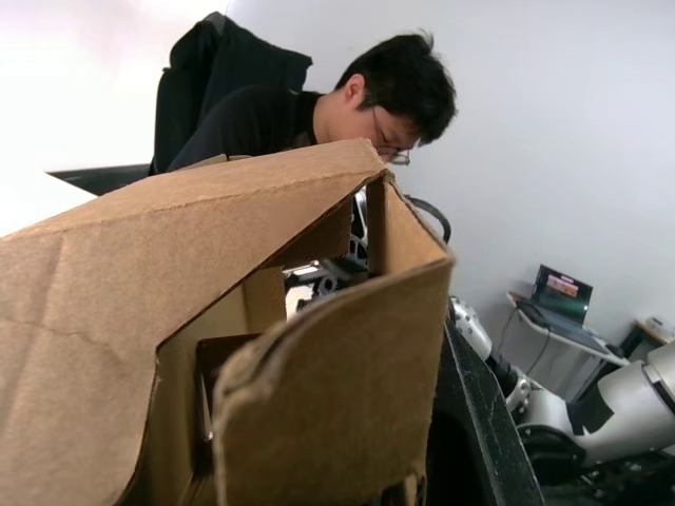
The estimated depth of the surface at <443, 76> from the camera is 0.802 m.
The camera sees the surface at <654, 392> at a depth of 0.322 m.
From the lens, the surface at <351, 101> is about 0.830 m away.
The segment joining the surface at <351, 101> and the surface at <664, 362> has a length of 0.677 m.
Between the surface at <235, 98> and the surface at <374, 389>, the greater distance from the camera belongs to the surface at <235, 98>.
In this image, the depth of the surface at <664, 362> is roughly 0.328 m.
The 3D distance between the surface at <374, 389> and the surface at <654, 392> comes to 0.369 m.
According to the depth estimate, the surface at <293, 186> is 0.058 m from the camera.
